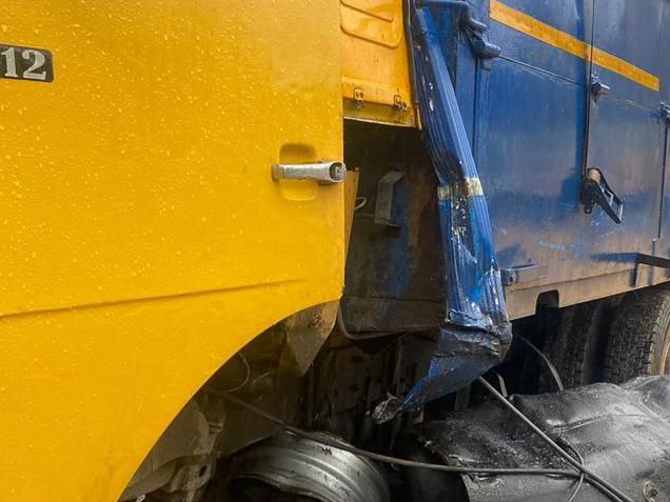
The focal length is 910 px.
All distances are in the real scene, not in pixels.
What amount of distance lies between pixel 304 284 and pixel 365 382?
1.48 metres

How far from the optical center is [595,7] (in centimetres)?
389

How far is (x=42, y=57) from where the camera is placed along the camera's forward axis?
4.92ft

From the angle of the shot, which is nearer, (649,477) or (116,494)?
(116,494)

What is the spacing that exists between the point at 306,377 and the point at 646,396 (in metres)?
1.49

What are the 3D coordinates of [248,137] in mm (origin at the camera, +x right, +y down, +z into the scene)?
(-169, -221, 1833)

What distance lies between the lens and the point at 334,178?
199 centimetres

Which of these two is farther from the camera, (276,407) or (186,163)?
(276,407)

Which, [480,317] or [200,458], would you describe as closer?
[200,458]

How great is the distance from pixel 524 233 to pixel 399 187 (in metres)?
0.69

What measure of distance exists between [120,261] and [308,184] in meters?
0.53

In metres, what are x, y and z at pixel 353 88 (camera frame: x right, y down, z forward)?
(0.05, -0.42, 2.44)

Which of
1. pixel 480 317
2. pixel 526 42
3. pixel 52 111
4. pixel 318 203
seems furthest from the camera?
pixel 526 42

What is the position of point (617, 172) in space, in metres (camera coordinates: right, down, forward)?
(1.31, -0.36, 4.18)

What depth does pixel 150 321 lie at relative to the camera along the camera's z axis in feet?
5.42

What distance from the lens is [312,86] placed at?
201 centimetres

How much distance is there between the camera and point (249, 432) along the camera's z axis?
284 cm

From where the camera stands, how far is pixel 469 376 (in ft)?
9.53

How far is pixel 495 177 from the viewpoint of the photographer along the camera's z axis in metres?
3.15

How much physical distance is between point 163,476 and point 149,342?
69 cm

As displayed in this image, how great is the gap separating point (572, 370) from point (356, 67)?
293 cm

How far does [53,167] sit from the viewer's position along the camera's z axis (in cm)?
151

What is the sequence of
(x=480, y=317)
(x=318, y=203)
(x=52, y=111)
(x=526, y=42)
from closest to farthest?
(x=52, y=111)
(x=318, y=203)
(x=480, y=317)
(x=526, y=42)
